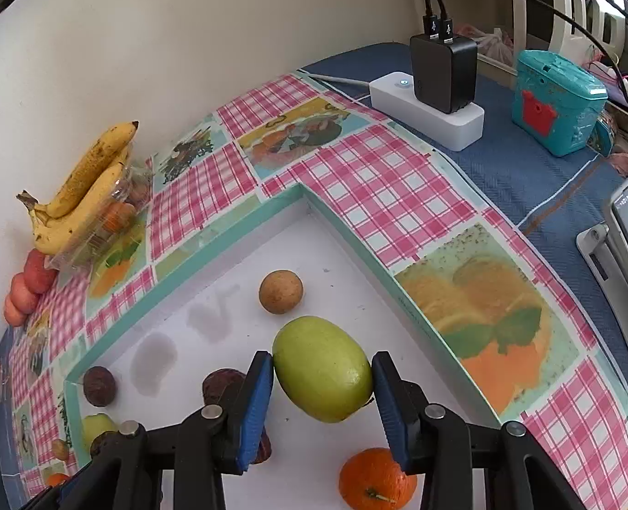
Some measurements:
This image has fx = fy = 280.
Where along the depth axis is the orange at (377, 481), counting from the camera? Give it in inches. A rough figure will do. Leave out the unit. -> 3
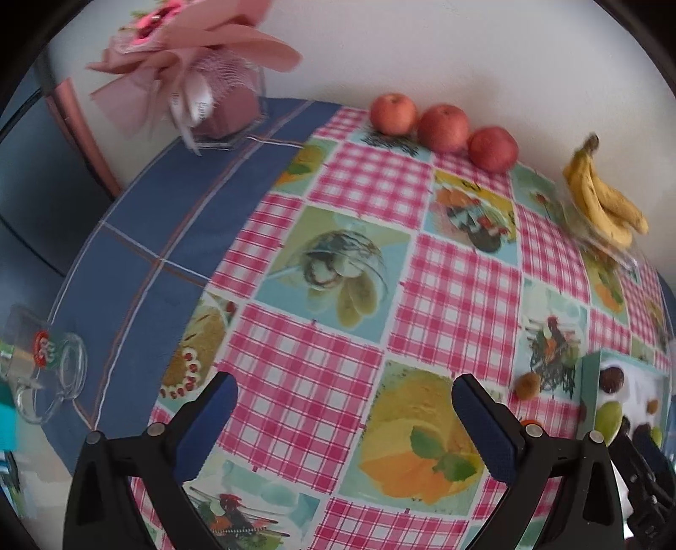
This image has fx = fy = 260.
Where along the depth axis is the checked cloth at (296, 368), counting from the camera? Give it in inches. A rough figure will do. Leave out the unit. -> 8
